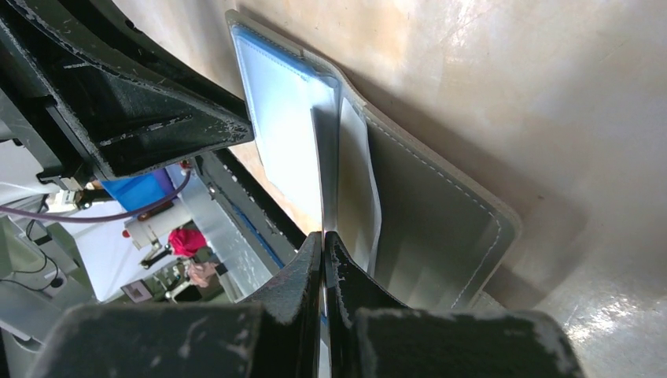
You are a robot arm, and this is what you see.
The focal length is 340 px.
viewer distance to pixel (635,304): 7.9 cm
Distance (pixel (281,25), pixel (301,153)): 5.6 cm
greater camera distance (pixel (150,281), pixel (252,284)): pixel (150,281)
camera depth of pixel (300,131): 15.3 cm
